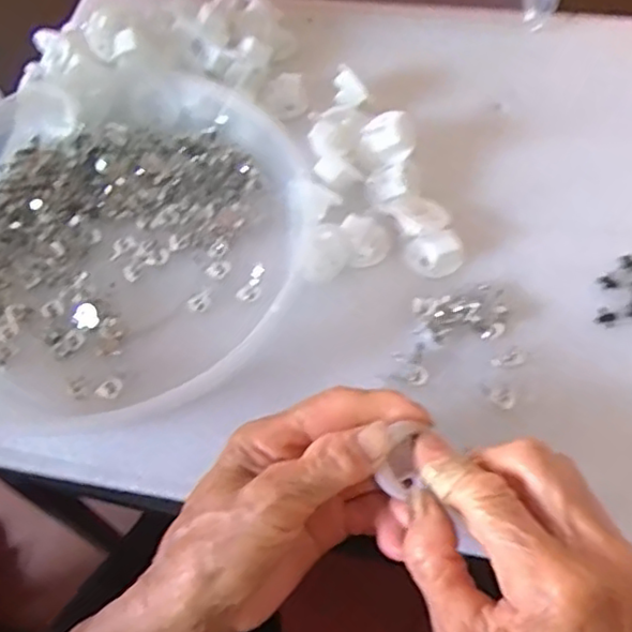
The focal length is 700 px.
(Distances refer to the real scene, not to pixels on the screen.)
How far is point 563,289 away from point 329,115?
0.564 ft

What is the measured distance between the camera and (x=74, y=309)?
37.7 cm

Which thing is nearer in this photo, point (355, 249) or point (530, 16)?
point (355, 249)

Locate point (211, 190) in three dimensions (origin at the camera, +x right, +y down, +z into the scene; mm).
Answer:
(-62, -75, 420)

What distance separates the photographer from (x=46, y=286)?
38.6 centimetres

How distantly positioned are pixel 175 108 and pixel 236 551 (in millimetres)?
286

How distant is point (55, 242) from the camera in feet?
1.32

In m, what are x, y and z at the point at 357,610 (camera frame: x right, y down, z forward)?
(0.041, 0.294, 0.693)

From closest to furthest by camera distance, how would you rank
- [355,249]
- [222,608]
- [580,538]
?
1. [580,538]
2. [222,608]
3. [355,249]

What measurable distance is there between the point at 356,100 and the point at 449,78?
64 mm

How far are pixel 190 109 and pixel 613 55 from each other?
10.92 inches

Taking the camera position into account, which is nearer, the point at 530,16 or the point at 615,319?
the point at 615,319

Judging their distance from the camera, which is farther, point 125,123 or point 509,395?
point 125,123

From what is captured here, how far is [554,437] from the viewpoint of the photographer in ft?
1.14

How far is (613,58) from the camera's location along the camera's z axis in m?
0.47

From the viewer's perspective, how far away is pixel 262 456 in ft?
0.98

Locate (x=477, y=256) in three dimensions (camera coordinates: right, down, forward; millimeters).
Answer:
(89, -33, 397)

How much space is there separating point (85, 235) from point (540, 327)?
0.26 m

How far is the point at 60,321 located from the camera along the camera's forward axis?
37.4 cm

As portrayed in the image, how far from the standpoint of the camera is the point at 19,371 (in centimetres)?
36.2

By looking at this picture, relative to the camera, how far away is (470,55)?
1.555 feet

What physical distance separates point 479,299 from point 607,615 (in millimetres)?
181

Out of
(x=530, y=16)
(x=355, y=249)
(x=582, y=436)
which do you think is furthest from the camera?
(x=530, y=16)
